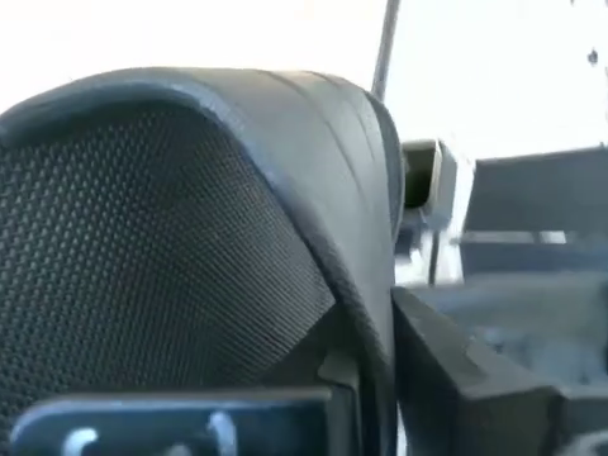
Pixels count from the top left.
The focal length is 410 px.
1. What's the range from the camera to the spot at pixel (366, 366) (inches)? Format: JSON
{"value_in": 2.7}
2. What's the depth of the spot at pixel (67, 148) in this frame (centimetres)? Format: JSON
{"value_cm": 8.3}
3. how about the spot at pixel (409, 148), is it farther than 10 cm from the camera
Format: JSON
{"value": true}
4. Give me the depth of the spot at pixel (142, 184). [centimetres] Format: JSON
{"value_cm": 9.7}
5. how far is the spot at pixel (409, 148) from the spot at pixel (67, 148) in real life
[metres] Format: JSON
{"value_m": 0.159}
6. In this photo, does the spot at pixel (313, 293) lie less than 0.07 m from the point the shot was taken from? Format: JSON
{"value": false}
